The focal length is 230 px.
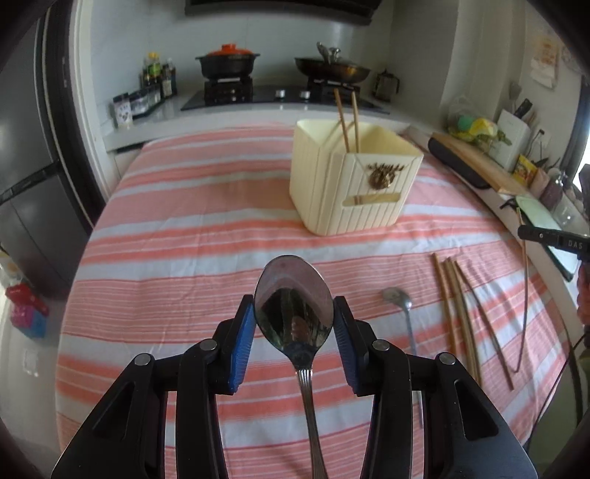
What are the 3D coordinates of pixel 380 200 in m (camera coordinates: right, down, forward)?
(0.120, -0.059, 0.292)

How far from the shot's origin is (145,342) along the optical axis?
0.185 metres

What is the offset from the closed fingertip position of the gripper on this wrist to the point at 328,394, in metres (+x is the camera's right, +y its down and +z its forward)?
(0.033, 0.104, 0.045)

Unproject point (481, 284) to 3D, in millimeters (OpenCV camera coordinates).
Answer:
(306, 65, 272)

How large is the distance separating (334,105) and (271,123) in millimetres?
267

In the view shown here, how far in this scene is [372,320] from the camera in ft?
0.758

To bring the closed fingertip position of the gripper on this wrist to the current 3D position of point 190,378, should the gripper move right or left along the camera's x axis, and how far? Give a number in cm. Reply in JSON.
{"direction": "left", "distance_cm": 3.3}

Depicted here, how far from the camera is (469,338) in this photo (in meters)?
0.209

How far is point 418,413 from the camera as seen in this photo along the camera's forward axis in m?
0.153

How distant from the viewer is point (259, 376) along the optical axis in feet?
0.602

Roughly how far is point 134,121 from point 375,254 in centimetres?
80.4

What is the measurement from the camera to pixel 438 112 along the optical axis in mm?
723

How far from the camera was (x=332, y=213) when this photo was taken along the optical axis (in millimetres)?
285

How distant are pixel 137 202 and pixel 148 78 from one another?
783 millimetres

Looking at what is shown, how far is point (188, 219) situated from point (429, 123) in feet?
3.313

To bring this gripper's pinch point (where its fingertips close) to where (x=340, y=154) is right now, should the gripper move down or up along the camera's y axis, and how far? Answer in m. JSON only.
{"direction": "up", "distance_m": 0.129}

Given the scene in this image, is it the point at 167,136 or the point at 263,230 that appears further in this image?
the point at 167,136

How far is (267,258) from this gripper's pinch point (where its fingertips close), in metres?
0.151

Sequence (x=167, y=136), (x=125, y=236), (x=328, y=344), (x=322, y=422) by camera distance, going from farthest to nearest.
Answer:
(x=167, y=136), (x=125, y=236), (x=328, y=344), (x=322, y=422)

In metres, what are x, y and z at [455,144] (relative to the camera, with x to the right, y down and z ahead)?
(0.534, -0.327, 0.552)

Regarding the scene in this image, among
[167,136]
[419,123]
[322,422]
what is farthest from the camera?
[419,123]

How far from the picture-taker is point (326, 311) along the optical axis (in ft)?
0.359

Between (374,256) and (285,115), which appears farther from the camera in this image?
(285,115)

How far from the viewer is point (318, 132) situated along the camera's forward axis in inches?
12.43

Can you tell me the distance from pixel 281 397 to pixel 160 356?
0.126 meters

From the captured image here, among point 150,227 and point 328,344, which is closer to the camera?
point 328,344

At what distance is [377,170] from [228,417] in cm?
30.3
